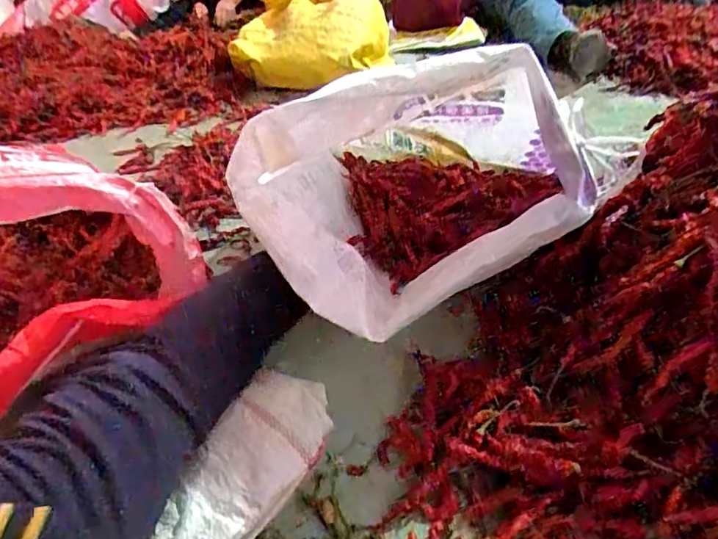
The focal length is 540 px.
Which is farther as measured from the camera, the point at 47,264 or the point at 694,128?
the point at 47,264

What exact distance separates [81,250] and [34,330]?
25.5 centimetres

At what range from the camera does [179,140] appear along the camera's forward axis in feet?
4.417

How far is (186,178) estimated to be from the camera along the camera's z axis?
3.524 ft

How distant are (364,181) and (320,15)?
0.774m

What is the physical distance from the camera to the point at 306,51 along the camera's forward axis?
1.623 m

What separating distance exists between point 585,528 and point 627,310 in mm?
209

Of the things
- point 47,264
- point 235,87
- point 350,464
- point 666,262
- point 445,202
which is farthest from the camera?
point 235,87

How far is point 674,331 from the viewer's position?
0.512m

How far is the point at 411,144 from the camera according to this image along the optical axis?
0.981 m

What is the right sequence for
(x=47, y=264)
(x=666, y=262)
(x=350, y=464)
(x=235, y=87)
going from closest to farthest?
(x=666, y=262) < (x=350, y=464) < (x=47, y=264) < (x=235, y=87)

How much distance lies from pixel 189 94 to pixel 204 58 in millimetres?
221

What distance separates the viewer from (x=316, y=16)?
1452 millimetres

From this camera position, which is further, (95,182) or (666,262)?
(95,182)

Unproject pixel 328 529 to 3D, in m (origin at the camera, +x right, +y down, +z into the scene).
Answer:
(-0.030, 0.252, 0.527)

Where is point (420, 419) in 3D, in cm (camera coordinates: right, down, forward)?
(6.8, 16.6, 60.2)

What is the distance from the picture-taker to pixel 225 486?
51.5 centimetres

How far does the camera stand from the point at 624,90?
4.237 ft

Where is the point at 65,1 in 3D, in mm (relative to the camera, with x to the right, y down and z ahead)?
(-1176, -1073, 2178)

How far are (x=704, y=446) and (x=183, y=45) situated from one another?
5.788 feet

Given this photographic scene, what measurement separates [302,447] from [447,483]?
0.148m

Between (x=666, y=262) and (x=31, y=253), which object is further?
(x=31, y=253)

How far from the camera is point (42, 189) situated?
54.4 cm
